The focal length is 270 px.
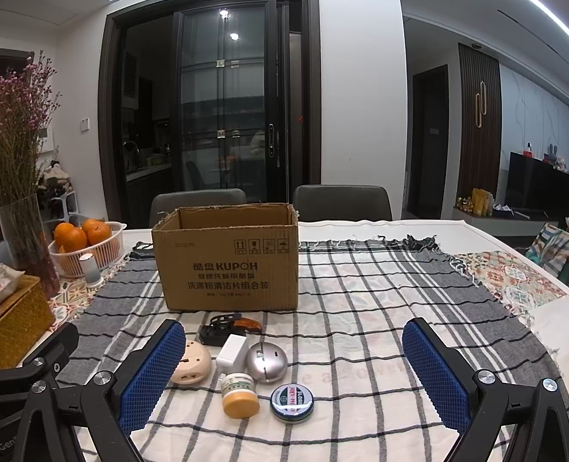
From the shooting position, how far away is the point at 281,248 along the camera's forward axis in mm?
386

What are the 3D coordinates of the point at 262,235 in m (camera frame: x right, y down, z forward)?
(-0.031, 0.007, 0.378)

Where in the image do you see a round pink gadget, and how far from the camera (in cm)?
[192,363], 27.9 cm

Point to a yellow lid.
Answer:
(239, 396)

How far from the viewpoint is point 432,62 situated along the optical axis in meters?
2.470

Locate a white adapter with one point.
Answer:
(232, 351)

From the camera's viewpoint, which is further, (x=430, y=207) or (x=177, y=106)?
(x=430, y=207)

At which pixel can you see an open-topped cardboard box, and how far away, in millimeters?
(228,258), 389 millimeters

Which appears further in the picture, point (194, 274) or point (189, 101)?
point (189, 101)

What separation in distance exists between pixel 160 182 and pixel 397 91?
233.3cm

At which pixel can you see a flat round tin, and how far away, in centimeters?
(291, 396), 25.0 centimeters

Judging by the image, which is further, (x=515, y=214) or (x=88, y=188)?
(x=515, y=214)

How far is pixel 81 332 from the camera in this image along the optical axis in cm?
34.2

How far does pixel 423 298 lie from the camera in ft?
1.455

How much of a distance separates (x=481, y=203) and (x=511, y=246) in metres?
0.750

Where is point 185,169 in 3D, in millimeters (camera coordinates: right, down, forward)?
(-689, -431, 1718)

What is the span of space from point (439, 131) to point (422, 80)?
2.739 ft

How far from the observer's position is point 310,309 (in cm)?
43.1

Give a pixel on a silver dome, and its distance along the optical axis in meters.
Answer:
(266, 361), 0.291 meters

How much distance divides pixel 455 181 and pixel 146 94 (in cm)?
393.0

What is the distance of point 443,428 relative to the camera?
19.3cm

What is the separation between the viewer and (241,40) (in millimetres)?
1441

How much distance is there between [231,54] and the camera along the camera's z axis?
147.3cm
